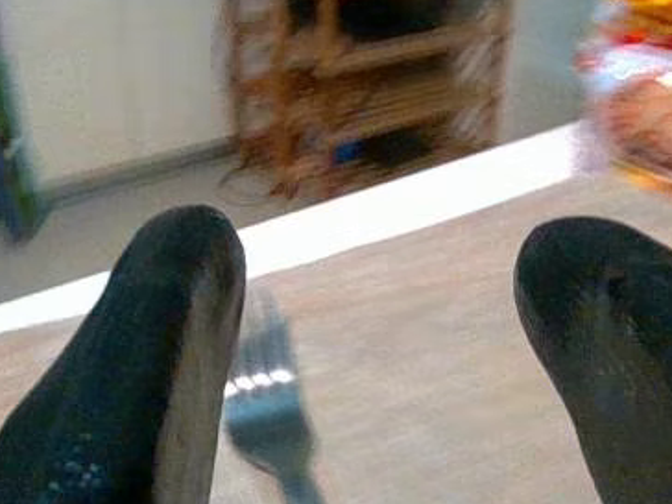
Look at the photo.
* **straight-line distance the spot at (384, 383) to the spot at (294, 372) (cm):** 3.1
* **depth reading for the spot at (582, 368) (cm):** 8.7
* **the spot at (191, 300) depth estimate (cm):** 7.8
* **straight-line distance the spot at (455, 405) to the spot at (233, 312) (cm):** 15.9
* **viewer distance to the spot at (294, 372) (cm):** 25.6
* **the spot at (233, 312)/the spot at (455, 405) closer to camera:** spot at (233, 312)
